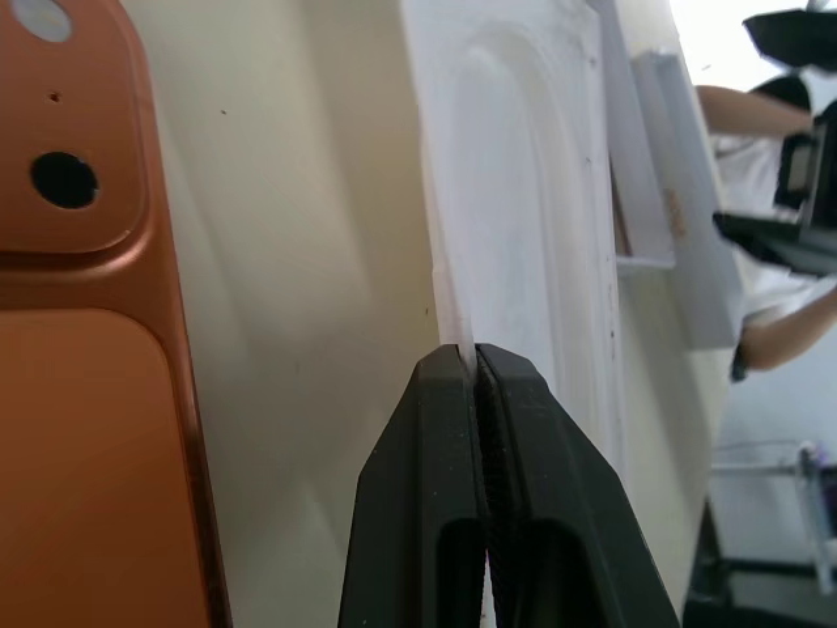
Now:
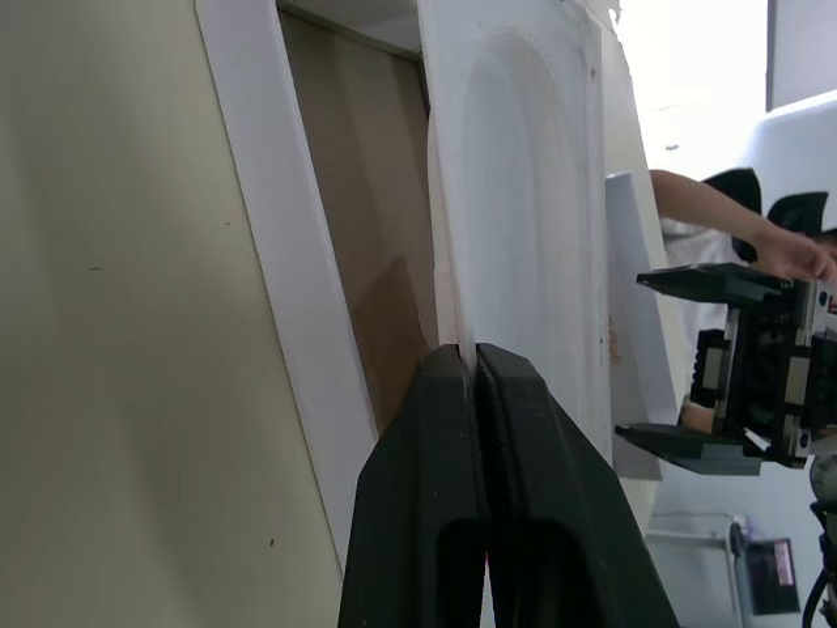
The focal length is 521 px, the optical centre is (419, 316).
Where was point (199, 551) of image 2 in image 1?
[372, 312]
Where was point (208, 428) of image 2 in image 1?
[364, 216]
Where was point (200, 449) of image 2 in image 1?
[361, 231]
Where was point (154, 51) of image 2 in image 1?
out of view
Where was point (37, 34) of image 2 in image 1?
out of view
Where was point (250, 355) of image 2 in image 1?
[386, 163]
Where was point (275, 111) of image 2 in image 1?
out of view
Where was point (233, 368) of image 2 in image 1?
[375, 171]
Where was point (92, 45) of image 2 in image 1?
out of view
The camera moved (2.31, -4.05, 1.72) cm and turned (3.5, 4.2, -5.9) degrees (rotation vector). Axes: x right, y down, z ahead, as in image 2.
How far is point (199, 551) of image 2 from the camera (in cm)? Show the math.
Match in image 1: (372, 312)
Lens distortion: small
Corrected for the turn = (372, 312) rotated by (-3.5, -4.2, 5.9) degrees = (332, 337)
Parallax in y = 337 - 551 = -214 px
Pixels from centre = 337 - 316 = 21 px
Depth = (focal length * move down - pixels from centre * move ahead) / parallax = (521 * (-4.05) - 21 * 1.72) / (-214) = (-2110.05 - 36.12) / (-214) = -2146.17 / (-214) = 10.0 cm
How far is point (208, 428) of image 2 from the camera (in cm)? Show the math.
Match in image 1: (364, 216)
Lens distortion: small
Corrected for the turn = (364, 216) rotated by (-3.5, -4.2, 5.9) degrees = (335, 241)
Parallax in y = 241 - 428 = -187 px
Pixels from centre = 241 - 316 = -75 px
Depth = (focal length * move down - pixels from centre * move ahead) / parallax = (521 * (-4.05) - (-75) * 1.72) / (-187) = (-2110.05 - (-129)) / (-187) = -1981.05 / (-187) = 10.6 cm
